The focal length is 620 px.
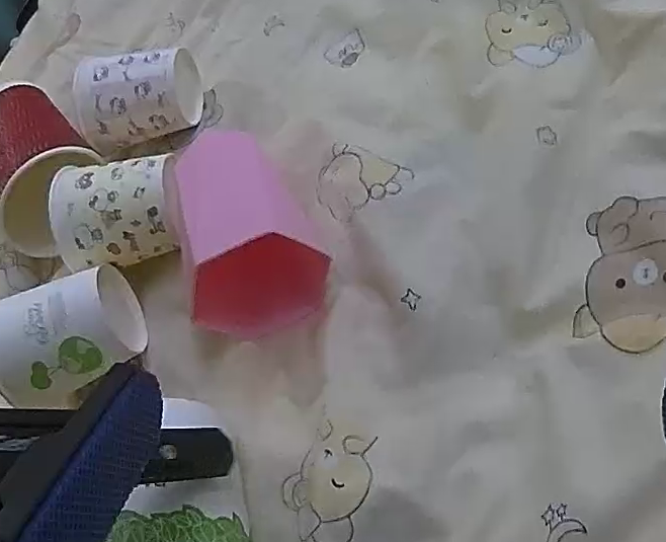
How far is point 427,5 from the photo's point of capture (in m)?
0.33

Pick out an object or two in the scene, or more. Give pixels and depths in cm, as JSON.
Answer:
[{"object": "cream bear-print duvet", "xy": [639, 25], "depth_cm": 25.6}, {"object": "pink plastic cup", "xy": [248, 234], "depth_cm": 26.0}]

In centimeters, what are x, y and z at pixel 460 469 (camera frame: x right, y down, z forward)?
(4.5, 7.5, 22.2)

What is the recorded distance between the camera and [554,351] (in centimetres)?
22.7

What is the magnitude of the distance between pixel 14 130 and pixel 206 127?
13.8 cm

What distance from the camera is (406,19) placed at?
340 millimetres

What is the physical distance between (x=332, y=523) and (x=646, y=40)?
0.831ft

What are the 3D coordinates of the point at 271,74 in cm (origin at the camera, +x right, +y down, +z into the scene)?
(-4.1, -12.5, 38.5)

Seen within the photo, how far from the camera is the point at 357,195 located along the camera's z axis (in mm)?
307

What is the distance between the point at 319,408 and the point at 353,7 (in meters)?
0.25

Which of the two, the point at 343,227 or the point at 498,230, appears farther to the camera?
the point at 343,227

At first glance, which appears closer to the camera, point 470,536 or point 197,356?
point 470,536

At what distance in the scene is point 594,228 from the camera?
0.24 meters

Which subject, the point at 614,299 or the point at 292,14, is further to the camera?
the point at 292,14

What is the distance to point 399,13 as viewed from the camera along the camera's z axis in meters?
0.35

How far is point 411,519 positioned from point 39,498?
0.17 m

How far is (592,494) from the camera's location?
189 millimetres

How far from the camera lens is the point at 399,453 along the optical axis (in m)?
0.23
